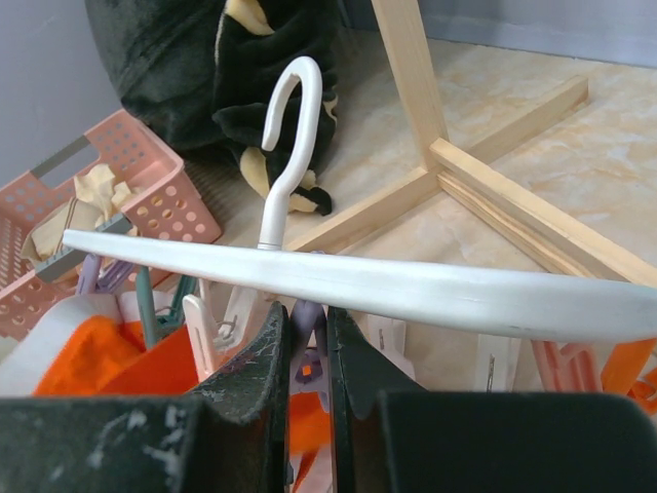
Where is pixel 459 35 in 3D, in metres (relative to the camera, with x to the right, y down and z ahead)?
(0.162, -0.261, 0.547)

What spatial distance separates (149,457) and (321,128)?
0.430 meters

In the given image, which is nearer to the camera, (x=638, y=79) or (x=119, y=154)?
(x=638, y=79)

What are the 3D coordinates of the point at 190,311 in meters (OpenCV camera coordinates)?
(-0.060, 0.028, 0.193)

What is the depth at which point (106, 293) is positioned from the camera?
297 millimetres

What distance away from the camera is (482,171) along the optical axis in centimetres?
28.5

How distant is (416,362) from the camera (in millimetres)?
258

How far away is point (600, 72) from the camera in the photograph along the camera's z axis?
38.3 centimetres

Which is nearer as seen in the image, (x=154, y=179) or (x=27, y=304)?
(x=27, y=304)

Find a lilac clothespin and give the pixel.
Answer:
(305, 367)

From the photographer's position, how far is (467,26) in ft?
1.775

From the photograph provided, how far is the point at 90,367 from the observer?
9.49 inches

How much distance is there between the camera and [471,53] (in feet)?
1.647

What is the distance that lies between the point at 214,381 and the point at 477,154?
314 mm

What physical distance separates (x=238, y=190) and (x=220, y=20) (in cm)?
16.8

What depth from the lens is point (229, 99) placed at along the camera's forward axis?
1.295 feet

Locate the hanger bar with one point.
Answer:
(428, 290)

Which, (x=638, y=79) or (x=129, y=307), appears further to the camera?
(x=638, y=79)

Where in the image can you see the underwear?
(100,354)

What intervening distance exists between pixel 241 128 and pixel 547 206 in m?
0.250
